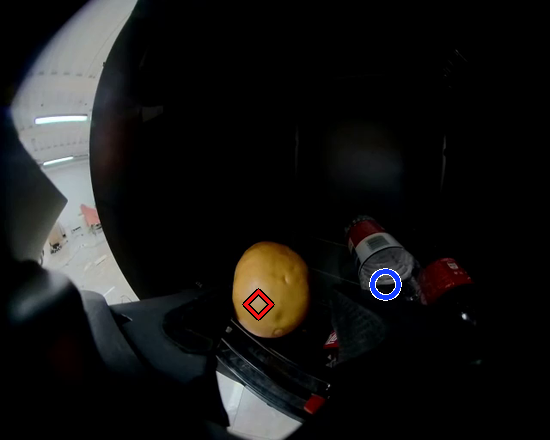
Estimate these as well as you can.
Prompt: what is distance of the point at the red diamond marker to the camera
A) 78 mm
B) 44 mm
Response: A) 78 mm

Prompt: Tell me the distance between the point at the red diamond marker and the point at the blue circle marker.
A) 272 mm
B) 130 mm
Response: B) 130 mm

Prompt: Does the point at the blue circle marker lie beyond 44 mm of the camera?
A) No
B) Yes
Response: B) Yes

